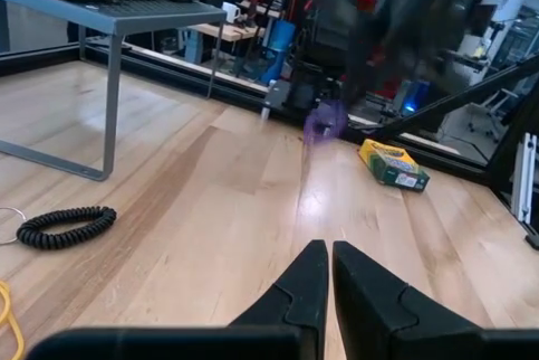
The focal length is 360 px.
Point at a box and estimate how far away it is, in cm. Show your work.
Pixel: (395, 169)
Edge pixels: (361, 157), (428, 176)
Span in the image = √((428 − 361)² + (176 − 157)²) = 70 px
Physical span ≈ 10.2 cm
Distance from the camera = focal length × physical span / span in the image = 360 × 10.2 / 70 = 52.5 cm
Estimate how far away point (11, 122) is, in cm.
35.7
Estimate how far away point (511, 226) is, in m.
0.509
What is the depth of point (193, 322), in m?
0.222
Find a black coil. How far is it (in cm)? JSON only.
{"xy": [40, 239], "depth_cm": 23.3}
